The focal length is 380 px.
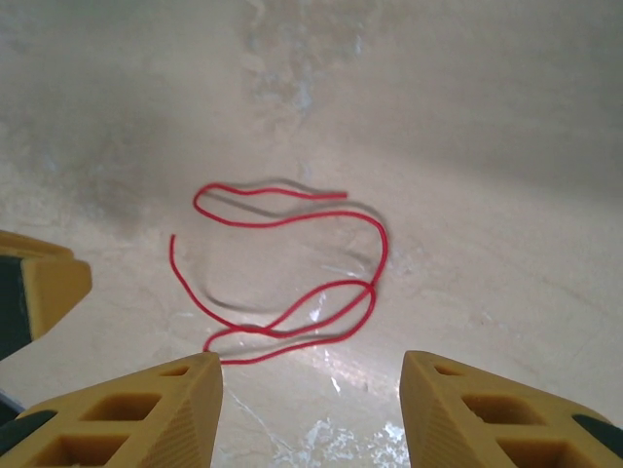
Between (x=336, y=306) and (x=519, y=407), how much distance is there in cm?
16.5

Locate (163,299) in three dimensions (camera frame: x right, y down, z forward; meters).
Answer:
(-0.106, 0.049, 0.277)

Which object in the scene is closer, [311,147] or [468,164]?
[468,164]

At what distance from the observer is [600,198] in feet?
0.601

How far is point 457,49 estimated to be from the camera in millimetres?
202

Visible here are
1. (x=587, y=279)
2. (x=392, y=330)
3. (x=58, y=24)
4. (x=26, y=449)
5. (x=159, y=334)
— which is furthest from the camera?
(x=58, y=24)

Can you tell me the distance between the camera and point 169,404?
68 mm

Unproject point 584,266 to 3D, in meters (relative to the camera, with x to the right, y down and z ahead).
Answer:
(0.135, 0.017, 0.187)

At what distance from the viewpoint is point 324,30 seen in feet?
0.744

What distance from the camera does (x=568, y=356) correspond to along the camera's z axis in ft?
0.626

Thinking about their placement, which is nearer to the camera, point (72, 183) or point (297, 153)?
point (297, 153)

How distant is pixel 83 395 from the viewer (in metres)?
0.071

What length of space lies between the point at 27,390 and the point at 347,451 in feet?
0.947

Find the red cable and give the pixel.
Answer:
(283,332)

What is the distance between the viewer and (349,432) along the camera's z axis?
0.763 feet

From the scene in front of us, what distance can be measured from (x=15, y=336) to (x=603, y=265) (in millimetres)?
266

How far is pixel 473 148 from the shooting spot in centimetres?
20.2

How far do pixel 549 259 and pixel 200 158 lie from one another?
21.7 centimetres
